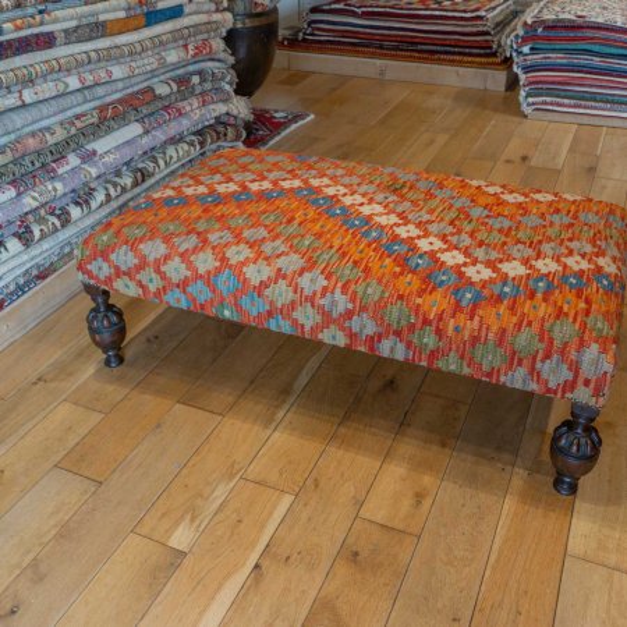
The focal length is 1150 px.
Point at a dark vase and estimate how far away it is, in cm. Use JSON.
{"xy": [252, 48], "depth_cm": 387.1}
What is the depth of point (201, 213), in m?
2.595
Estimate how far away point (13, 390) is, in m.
2.678
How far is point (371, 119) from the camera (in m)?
4.218
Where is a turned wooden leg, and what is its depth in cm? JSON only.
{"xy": [574, 447], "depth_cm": 233.6}
